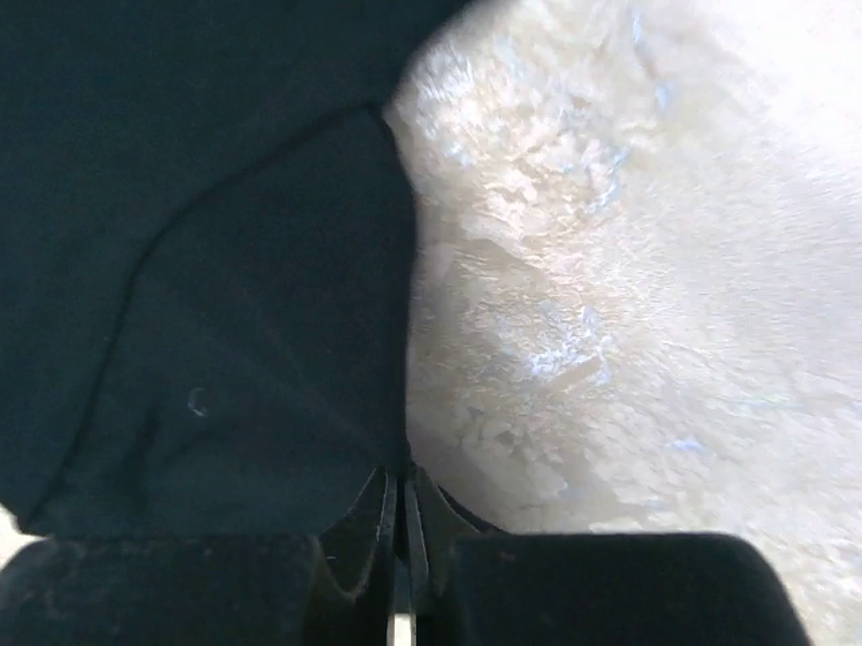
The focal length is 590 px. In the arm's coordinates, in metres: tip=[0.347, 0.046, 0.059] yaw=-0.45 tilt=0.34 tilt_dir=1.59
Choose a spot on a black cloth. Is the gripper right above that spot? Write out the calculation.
Black cloth: at (124, 214)
Spot straight below the gripper: (427, 368)
Gap right in the image ≈ -0.097 m
Gap up in the image ≈ 0.050 m
Image right, in the arm's axes = (cos(yaw), sin(yaw)) = (cos(-0.45), sin(-0.45)) = (0.900, -0.435)
Image up, in the arm's axes = (-sin(yaw), cos(yaw)) = (0.435, 0.900)
Move = gap right × image right + gap up × image up = -0.097 × (0.900, -0.435) + 0.050 × (0.435, 0.900) = (-0.066, 0.087) m
Target = tip + move = (0.347, 0.046) + (-0.066, 0.087) = (0.281, 0.133) m
Distance to move = √((-0.066)² + 0.087²) = 0.109 m
Lined up (within 0.02 m)? 0.109 ≥ 0.02, so no
